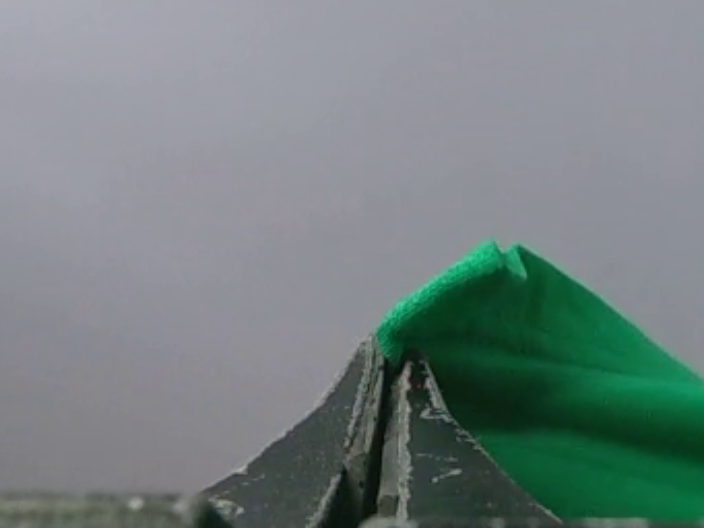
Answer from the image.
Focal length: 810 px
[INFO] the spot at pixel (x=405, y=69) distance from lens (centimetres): 69.8
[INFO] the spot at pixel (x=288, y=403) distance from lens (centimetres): 77.4
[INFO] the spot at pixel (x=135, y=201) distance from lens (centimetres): 71.4
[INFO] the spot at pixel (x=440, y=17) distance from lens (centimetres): 68.8
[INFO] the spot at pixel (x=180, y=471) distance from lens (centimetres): 78.5
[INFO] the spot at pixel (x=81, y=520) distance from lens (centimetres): 3.5
